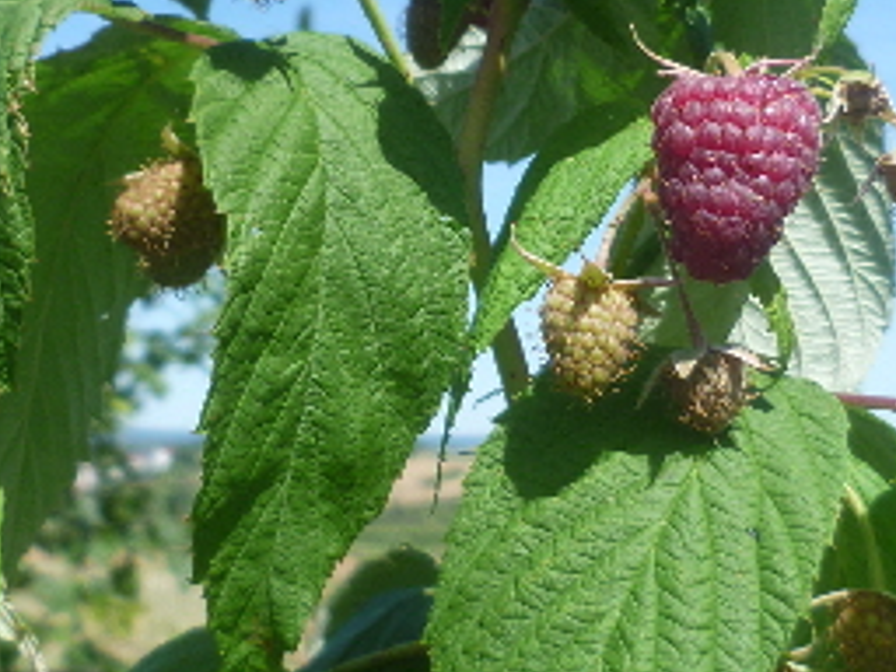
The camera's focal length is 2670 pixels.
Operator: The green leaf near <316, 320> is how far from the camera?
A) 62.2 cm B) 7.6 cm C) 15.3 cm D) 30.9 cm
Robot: D
